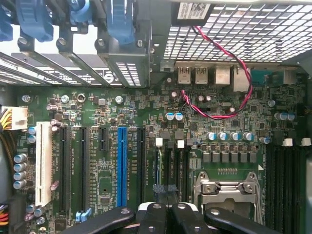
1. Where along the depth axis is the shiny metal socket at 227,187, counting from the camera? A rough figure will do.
8 inches
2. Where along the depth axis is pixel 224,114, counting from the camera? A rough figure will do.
9 inches
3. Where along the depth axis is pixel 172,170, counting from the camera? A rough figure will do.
8 inches
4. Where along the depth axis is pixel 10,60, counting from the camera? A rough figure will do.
5 inches
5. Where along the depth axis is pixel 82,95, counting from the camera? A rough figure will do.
8 inches
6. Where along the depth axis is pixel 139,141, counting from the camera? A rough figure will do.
8 inches
